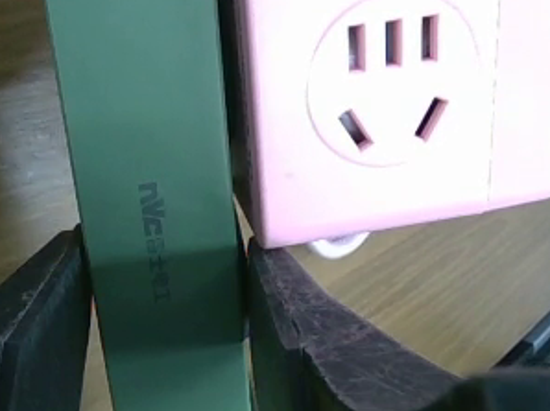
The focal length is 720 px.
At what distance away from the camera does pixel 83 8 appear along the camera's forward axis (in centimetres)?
10.9

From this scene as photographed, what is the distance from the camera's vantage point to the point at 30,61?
0.181 m

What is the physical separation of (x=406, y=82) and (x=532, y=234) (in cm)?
45.3

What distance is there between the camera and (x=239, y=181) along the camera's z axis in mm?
132

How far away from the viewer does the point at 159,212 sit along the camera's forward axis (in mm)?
125

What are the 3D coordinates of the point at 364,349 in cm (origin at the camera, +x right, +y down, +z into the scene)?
(1.0, 1.7, 8.8)

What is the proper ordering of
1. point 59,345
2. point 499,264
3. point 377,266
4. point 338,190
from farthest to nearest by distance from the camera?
point 499,264 > point 377,266 > point 338,190 > point 59,345

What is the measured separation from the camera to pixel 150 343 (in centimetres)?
13.6

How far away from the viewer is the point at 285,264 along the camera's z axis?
12.4 cm

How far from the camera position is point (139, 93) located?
0.116 meters

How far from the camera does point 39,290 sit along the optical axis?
106 mm

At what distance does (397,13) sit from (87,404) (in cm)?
16.4

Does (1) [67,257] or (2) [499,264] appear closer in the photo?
(1) [67,257]

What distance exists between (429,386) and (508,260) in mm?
463

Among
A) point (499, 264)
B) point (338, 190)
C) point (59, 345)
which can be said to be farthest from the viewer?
point (499, 264)

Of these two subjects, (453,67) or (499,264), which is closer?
(453,67)

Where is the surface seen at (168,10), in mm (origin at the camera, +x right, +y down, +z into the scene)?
(-17, -31, 112)

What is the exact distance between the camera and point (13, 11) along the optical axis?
17.4 cm

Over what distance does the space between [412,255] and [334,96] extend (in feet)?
0.918

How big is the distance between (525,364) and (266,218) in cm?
50.2

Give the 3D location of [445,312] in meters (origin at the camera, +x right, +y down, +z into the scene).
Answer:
(0.100, 0.063, 0.444)

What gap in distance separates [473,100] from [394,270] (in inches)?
10.04

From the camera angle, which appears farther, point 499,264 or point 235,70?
point 499,264
